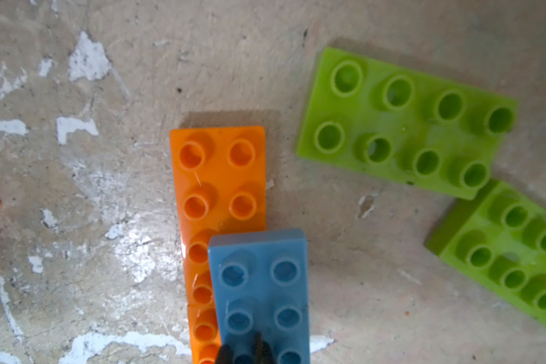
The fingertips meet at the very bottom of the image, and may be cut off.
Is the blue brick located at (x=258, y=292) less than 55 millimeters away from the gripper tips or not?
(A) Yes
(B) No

(A) Yes

